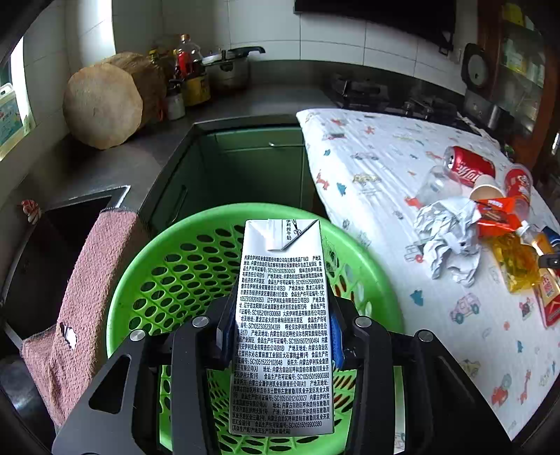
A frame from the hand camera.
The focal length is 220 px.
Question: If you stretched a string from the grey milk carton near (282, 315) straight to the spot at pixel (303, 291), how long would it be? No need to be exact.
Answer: 14 millimeters

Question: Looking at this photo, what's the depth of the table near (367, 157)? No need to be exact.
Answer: The camera is 342 millimeters from the table near (367, 157).

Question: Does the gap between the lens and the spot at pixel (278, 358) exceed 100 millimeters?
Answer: no

